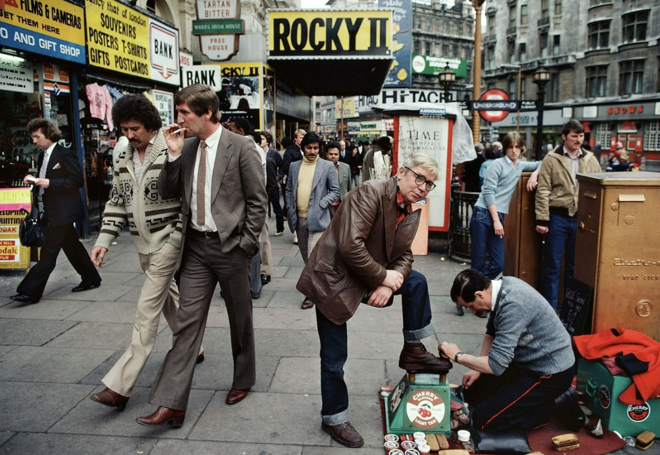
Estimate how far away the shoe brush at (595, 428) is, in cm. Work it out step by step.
Opposite edges: (596, 416), (596, 438)
True span parallel to the image plane ≈ 13.3 cm
Span in the image = 438 − 416 = 22 px
Focal length ≈ 540 px
Depth = focal length × true span / span in the image = 540 × 13.3 / 22 = 326.5 cm
